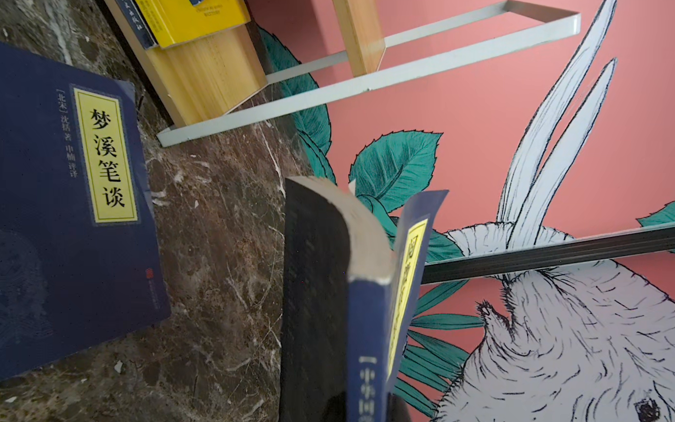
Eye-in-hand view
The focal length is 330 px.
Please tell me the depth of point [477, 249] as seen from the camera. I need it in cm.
72.0 cm.
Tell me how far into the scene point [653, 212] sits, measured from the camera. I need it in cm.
60.6 cm.
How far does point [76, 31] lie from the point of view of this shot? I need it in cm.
27.6 cm.
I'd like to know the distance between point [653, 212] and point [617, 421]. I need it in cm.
40.8 cm.
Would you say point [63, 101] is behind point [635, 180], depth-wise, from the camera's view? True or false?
False.
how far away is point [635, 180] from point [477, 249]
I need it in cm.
31.3 cm.
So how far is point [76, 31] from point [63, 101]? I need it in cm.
7.0 cm.
